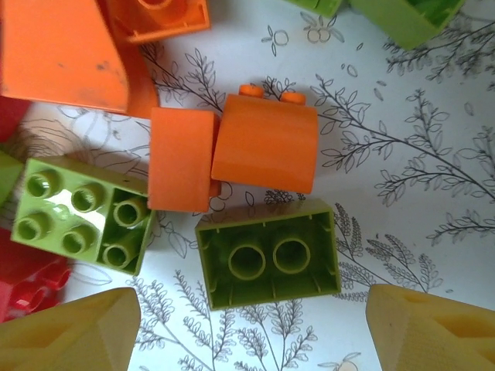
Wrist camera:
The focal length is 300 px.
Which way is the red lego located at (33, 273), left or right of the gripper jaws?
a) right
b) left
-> b
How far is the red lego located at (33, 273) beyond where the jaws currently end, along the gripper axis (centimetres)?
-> 1.5 centimetres
